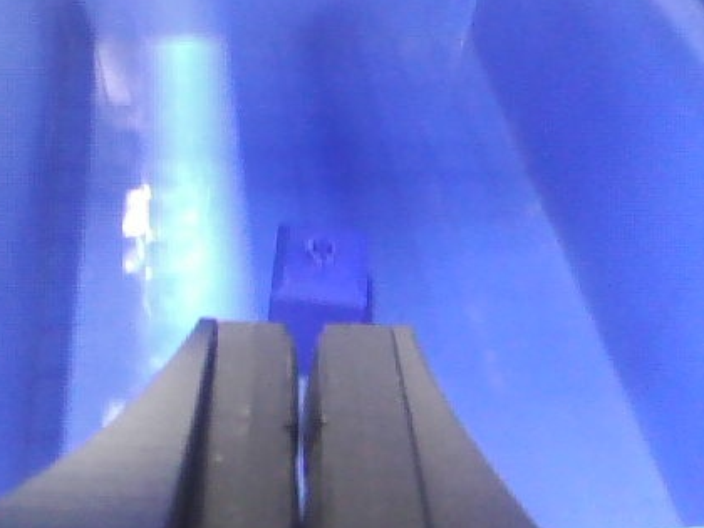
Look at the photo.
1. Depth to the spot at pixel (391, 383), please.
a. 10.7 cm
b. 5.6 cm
a.
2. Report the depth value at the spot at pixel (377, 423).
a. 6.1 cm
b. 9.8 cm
b.
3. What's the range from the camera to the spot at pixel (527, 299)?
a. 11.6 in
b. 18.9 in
b.
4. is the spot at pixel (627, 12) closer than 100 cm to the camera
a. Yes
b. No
a.
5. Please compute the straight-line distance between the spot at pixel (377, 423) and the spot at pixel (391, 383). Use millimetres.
10 mm
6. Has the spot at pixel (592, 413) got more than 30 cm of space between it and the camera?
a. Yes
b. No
a.
